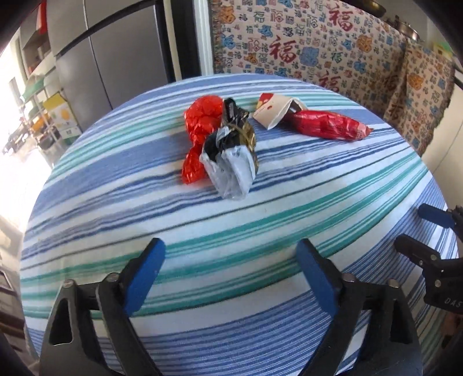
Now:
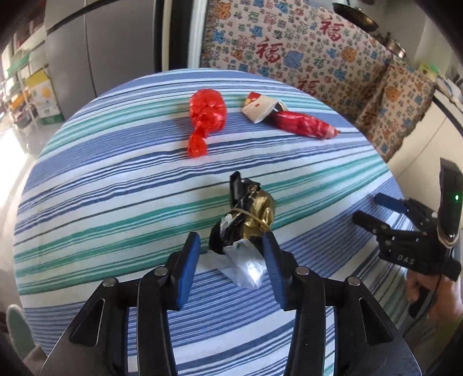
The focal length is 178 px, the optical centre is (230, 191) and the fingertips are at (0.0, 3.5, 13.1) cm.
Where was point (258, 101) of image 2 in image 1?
[270, 102]
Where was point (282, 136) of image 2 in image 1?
[304, 143]
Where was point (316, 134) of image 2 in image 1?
[345, 135]
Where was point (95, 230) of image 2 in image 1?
[82, 267]
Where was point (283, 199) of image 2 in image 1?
[307, 230]
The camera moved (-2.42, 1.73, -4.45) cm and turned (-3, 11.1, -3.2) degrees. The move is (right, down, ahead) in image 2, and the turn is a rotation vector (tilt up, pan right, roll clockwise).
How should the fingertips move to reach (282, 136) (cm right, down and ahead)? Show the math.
Match in image 1: (304, 143)
Lens distortion: too large to triangulate
Estimated depth ~ 24.0 cm
Right of the camera ~ 7.5 cm
Down from the camera ~ -7.9 cm
From the fingertips = (right, down, depth) - fingertips = (7.5, -7.9, 24.0) - (0.0, 3.5, 13.1) = (7.5, -11.4, 10.9) cm
Between the fingers? no
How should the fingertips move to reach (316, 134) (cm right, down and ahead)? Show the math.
Match in image 1: (345, 135)
Lens distortion: too large to triangulate
Estimated depth ~ 24.9 cm
Right of the camera ~ 13.6 cm
Down from the camera ~ -9.2 cm
From the fingertips = (right, down, depth) - fingertips = (13.6, -9.2, 24.9) - (0.0, 3.5, 13.1) = (13.6, -12.7, 11.8) cm
Between the fingers? no
